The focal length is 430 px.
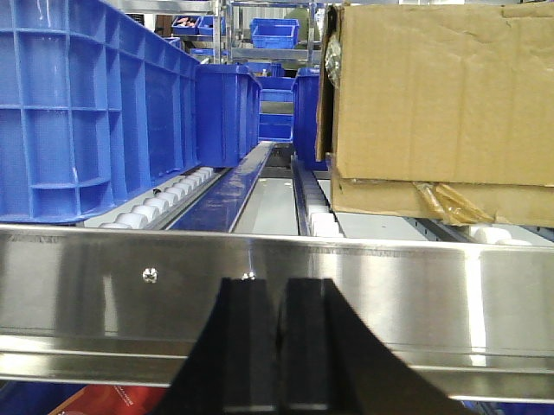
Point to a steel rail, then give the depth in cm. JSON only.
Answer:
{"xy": [277, 260], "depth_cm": 23.7}

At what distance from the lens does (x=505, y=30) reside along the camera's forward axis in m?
0.368

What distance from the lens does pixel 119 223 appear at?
0.346 m

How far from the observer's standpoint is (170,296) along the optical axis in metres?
0.241

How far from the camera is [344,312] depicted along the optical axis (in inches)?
3.75

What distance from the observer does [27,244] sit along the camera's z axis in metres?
0.238

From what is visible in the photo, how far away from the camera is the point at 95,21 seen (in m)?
0.308

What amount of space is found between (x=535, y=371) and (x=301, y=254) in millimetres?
155

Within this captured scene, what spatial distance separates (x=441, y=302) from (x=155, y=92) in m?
0.364

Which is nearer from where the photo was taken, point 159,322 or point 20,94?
point 159,322

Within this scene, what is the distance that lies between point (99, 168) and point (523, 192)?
36.4 centimetres

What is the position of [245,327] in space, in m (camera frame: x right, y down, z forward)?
(-0.007, 0.028, 0.088)

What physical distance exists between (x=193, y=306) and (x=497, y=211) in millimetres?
295

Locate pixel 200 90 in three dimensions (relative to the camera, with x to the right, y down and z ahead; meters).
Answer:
(-0.126, -0.169, 0.699)

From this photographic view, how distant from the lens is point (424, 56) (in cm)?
37.7

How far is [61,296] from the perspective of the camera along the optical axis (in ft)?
0.786

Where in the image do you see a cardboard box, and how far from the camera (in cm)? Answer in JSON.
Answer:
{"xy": [433, 104], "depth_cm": 38.1}

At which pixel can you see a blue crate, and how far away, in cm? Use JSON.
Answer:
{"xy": [87, 113], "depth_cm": 31.1}

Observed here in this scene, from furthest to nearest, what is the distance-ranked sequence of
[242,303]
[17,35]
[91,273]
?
[17,35]
[91,273]
[242,303]

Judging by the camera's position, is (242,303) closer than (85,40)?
Yes
